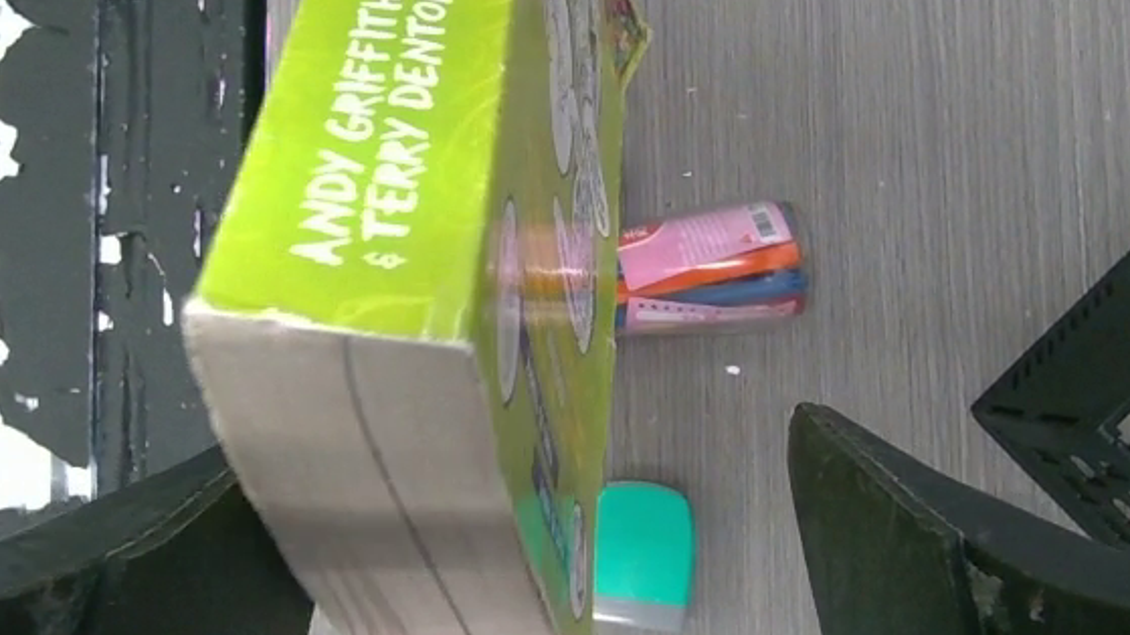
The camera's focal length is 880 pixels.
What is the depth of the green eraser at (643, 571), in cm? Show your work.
True span ≈ 5.3 cm
Endpoints: (642, 625), (646, 482)
Span in pixels = sqrt((646 - 642)^2 + (625 - 482)^2) = 143 px
Distance = focal length * true span / span in pixels = 880 * 5.3 / 143 = 32.6 cm
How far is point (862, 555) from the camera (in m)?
0.114
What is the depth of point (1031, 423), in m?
0.301
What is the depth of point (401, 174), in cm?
8.1
